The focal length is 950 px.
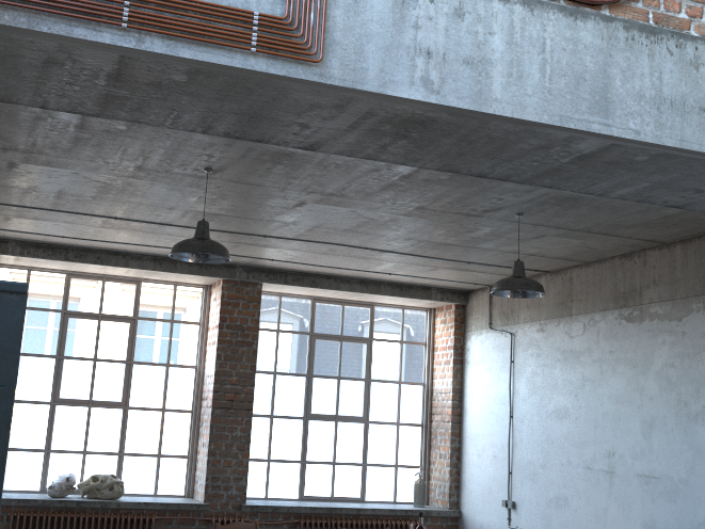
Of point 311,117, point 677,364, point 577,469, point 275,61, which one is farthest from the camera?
point 577,469

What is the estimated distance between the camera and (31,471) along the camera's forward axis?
480 inches

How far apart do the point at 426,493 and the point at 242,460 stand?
304cm

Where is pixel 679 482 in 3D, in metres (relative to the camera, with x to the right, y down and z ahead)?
(3.14, 2.09, 9.20)

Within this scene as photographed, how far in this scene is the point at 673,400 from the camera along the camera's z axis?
30.9 feet

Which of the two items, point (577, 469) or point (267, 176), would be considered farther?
point (577, 469)

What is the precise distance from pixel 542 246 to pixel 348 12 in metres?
6.27

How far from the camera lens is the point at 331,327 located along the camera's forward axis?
13.9 metres

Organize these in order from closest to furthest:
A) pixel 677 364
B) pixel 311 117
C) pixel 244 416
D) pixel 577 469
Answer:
pixel 311 117, pixel 677 364, pixel 577 469, pixel 244 416

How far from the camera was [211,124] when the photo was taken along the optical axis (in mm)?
5064

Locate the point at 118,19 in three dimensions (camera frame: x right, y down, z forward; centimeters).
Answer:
(-101, -106, 405)

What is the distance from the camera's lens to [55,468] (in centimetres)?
1230

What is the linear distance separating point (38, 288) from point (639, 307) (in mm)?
7593

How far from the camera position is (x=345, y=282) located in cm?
1312

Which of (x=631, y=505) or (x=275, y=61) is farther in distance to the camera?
(x=631, y=505)

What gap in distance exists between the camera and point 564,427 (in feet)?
36.5

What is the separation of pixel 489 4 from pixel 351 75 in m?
0.88

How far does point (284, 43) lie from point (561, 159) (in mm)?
1899

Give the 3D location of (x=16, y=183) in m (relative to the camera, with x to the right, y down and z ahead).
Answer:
(-3.11, -0.75, 8.70)

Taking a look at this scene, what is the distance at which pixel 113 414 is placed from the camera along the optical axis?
41.5ft

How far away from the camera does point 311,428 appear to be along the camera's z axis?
13580mm

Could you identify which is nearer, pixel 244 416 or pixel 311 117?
pixel 311 117

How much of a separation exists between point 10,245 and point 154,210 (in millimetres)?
3079
